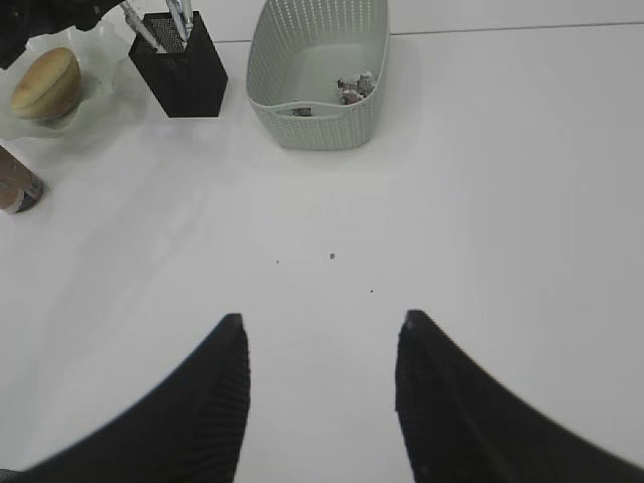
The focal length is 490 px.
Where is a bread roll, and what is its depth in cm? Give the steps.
Location: (47, 93)
Endpoints: (45, 53), (45, 118)
Size in pixels = 118 - 53 = 65 px
Real size ≈ 8.9 cm
Distance from the camera = focal length × real size / size in pixels = 490 × 8.9 / 65 = 67.1 cm
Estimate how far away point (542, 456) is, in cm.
6.4
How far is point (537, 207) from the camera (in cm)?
52.0
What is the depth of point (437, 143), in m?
0.580
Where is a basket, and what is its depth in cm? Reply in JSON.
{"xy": [312, 44], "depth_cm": 68.3}
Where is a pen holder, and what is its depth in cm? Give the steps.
Location: (186, 79)
Endpoints: (146, 81), (216, 49)
Size in pixels = √((216 - 146)² + (81 - 49)²) = 77 px
Real size ≈ 9.6 cm
Distance from the camera = focal length × real size / size in pixels = 490 × 9.6 / 77 = 61.1 cm
